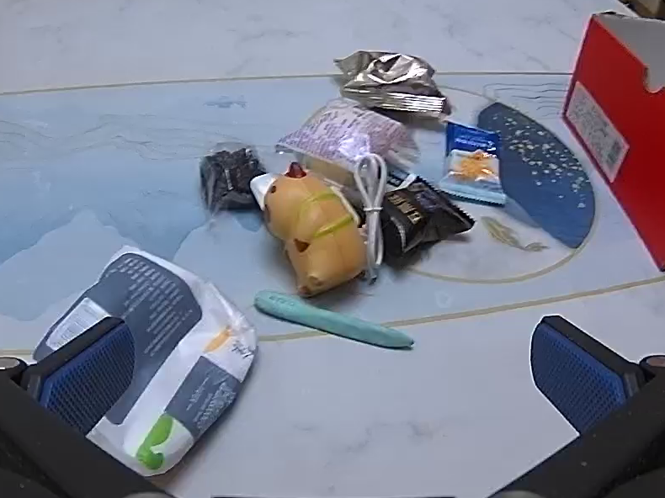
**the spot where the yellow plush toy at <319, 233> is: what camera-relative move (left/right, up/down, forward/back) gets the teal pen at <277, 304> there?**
right 25 millimetres, up 43 millimetres, back 4 millimetres

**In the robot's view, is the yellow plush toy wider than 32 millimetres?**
yep

